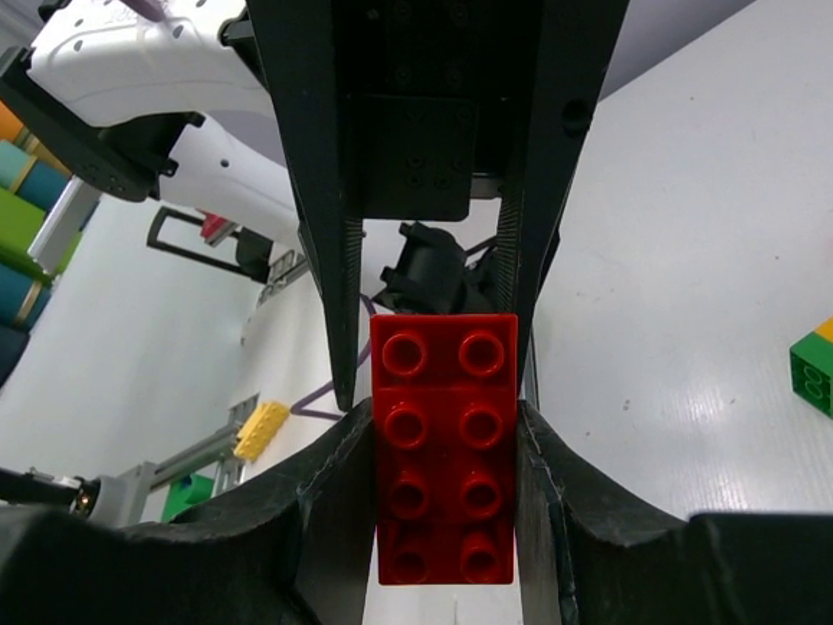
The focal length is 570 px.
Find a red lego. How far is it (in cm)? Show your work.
Position in the image: (443, 369)
Edge pixels: (443, 316), (443, 582)
Size in pixels = 582 - 316 = 266 px
Real size ≈ 6.2 cm
Distance from the camera = focal length × real size / size in pixels = 570 × 6.2 / 266 = 13.3 cm
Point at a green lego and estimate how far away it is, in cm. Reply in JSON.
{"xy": [823, 370], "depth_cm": 33.0}
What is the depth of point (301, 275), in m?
1.01
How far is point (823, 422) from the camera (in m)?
0.36
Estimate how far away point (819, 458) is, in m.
0.35
